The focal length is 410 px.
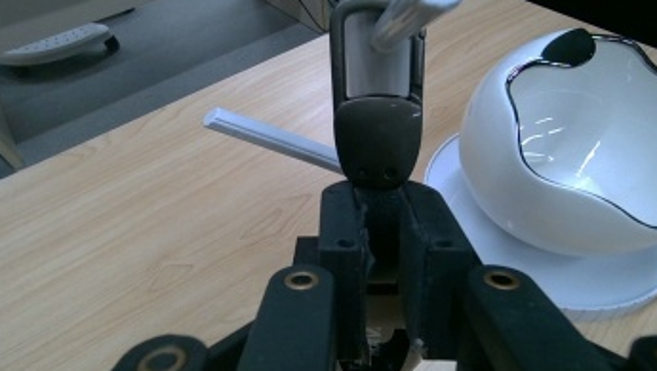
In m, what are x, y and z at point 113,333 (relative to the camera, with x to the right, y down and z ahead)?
(-0.132, 0.092, 0.254)

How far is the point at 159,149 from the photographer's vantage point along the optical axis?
366 millimetres

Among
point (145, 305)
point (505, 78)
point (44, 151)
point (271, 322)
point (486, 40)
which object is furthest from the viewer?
point (44, 151)

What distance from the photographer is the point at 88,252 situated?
29.7 cm

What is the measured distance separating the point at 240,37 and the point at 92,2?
601 millimetres

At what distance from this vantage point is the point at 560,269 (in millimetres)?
245

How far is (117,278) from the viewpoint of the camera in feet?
0.920

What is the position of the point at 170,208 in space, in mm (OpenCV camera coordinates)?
(-121, 18, 320)

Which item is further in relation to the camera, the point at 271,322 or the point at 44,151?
the point at 44,151

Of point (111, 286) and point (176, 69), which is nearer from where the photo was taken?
point (111, 286)

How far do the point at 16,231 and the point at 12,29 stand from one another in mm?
1085

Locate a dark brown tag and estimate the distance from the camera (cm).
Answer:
(379, 145), 10.0 cm

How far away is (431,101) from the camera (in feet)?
1.264

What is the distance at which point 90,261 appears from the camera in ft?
0.954

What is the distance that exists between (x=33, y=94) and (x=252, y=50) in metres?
0.808

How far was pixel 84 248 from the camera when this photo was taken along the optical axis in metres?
0.300

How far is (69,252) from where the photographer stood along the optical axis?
298 mm

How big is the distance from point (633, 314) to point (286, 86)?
33.5 centimetres
